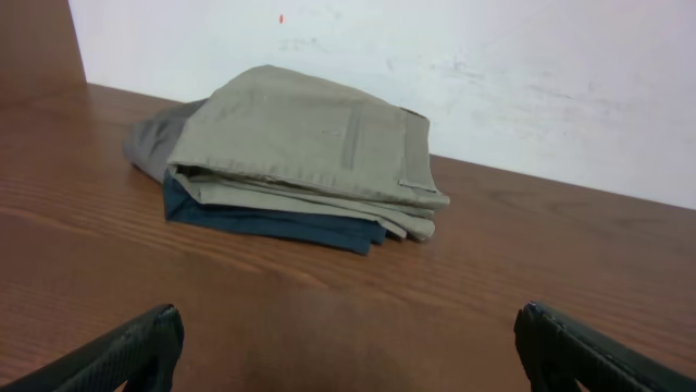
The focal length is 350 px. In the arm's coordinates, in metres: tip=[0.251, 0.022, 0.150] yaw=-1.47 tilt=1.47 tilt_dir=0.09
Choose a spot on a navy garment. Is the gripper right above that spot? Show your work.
Navy garment: at (337, 232)
Going straight down, the gripper lands: below the picture
Offset right in the picture ≈ 0.012 m
Offset up in the picture ≈ 0.230 m
Picture right, in the arm's axes = (cos(yaw), sin(yaw)) = (cos(-1.47), sin(-1.47)) = (0.101, -0.995)
Picture up, in the arm's axes = (-sin(yaw), cos(yaw)) = (0.995, 0.101)
Move = offset right * picture right + offset up * picture up = 0.012 * (0.101, -0.995) + 0.230 * (0.995, 0.101) = (0.230, 0.011) m
Target = tip + move = (0.251, 0.022) + (0.230, 0.011) = (0.481, 0.033) m
Length of the move = sqrt(0.230^2 + 0.011^2) = 0.230 m
Lined up (within 0.02 m)? 0.230 >= 0.02, so no
